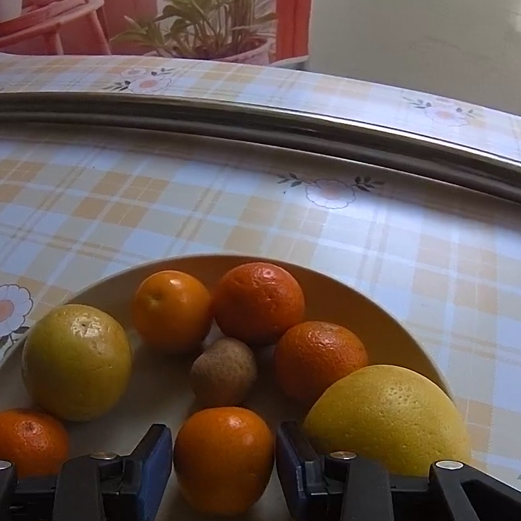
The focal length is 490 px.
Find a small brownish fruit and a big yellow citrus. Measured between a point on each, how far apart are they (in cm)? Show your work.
Small brownish fruit: at (223, 363), depth ≈ 18.8 cm
Big yellow citrus: at (386, 419), depth ≈ 14.1 cm
Difference in the image plane ≈ 5.1 cm
Depth difference = 18.8 − 14.1 = 4.7 cm
Total distance = √(difference in the image plane² + depth difference²) = √(5.1² + 4.7²) = 6.9 cm
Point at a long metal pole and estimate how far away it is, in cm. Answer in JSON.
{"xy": [246, 122], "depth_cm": 31.0}
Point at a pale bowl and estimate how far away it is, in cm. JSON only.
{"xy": [380, 331], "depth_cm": 19.5}
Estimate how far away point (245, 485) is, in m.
0.128
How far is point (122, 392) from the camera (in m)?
0.191
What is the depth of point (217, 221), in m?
0.278
